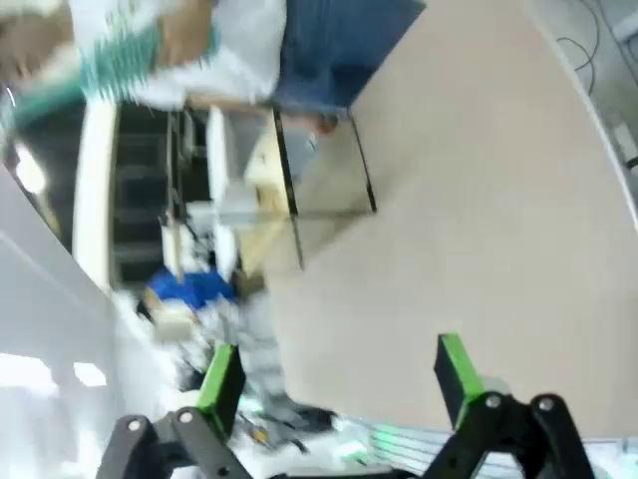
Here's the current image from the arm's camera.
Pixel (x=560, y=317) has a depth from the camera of 307 millimeters.
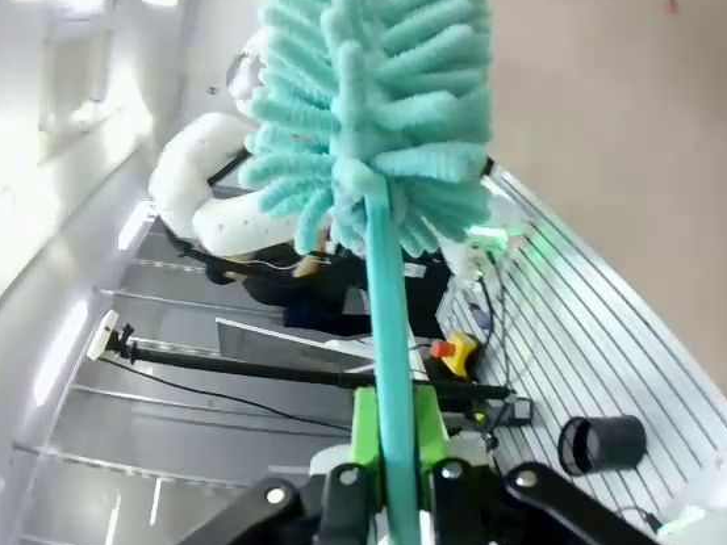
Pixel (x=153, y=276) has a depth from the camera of 4148 millimeters.
